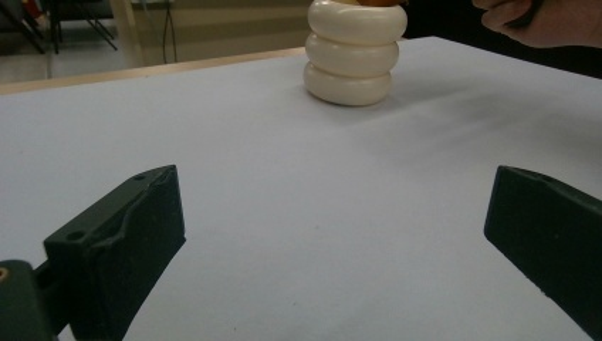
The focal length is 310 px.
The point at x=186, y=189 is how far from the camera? Around 8 in
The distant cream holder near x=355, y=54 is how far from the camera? Around 12 in
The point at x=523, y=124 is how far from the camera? Around 13 in
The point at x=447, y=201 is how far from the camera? Around 9 in
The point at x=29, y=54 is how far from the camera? Around 102 in
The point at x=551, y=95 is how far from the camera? Around 16 in
